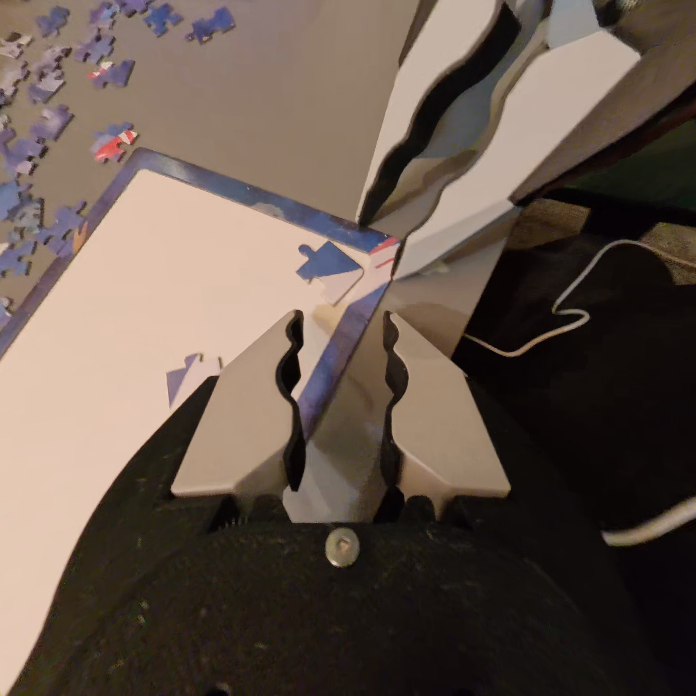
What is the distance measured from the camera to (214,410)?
0.082 m

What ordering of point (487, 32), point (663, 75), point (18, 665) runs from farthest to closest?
point (18, 665) → point (487, 32) → point (663, 75)

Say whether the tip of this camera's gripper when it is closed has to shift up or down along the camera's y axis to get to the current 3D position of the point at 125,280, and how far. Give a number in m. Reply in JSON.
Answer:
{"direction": "up", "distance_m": 0.029}

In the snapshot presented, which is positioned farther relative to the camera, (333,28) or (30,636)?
(333,28)

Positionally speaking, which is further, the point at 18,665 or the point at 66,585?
the point at 18,665

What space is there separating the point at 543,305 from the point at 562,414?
0.403 feet

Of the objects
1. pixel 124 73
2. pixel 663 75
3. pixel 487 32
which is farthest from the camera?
pixel 124 73

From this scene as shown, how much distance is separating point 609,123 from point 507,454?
3.77 inches

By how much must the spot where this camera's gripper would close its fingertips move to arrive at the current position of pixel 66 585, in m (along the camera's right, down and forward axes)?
(-0.047, 0.054, -0.104)

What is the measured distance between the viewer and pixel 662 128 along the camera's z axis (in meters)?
0.096

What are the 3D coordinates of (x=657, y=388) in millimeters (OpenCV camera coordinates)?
(112, 15, 105)

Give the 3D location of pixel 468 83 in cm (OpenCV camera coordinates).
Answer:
(4.7, -10.4, 11.5)

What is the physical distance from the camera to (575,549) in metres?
0.054

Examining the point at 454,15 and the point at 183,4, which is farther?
the point at 183,4

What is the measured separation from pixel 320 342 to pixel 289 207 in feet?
0.298

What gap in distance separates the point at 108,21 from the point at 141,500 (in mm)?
415

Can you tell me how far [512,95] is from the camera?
0.095 m

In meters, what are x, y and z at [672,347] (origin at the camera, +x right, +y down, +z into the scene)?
(0.124, 0.000, 0.111)

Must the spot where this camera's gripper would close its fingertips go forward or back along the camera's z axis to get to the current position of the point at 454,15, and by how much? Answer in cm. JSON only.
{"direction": "back", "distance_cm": 5.0}

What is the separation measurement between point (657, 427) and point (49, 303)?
1.045ft

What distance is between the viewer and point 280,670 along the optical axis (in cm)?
3.8

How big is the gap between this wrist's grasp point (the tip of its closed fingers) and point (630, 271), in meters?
0.213

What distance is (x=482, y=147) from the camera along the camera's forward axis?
0.558ft

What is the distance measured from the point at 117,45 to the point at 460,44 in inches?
12.61

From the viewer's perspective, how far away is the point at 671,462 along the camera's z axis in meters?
0.087

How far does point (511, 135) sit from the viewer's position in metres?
0.098

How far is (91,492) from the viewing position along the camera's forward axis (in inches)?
6.11
